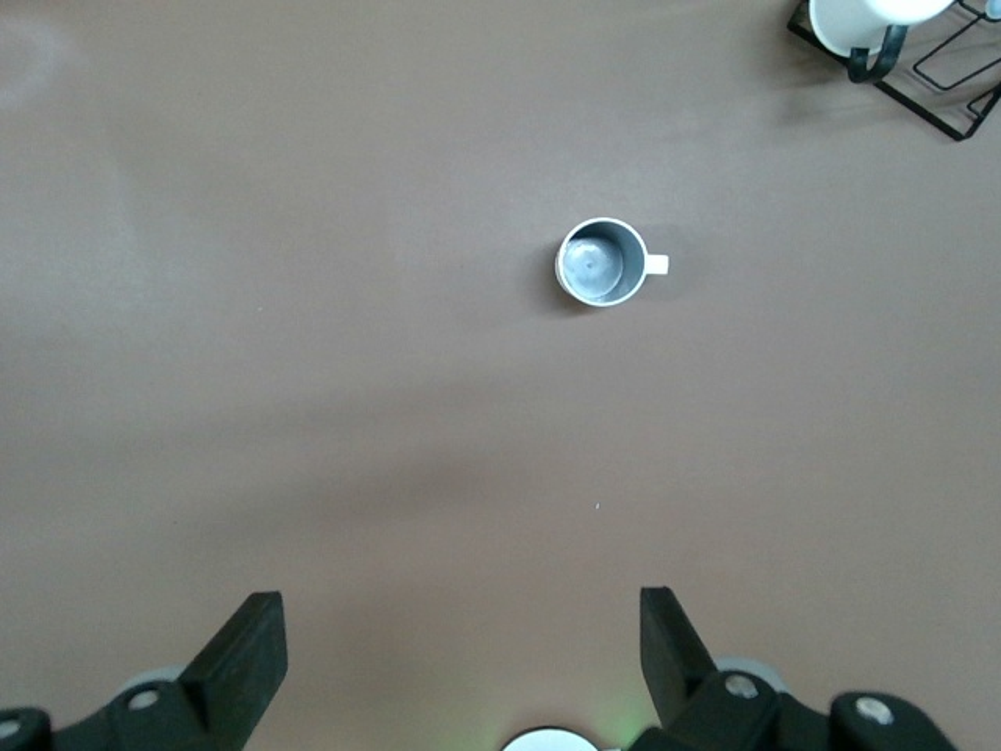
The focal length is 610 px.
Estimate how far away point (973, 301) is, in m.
0.661
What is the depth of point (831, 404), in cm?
68.2
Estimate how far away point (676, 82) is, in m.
0.626
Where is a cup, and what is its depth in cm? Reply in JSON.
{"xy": [602, 258], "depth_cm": 65.4}
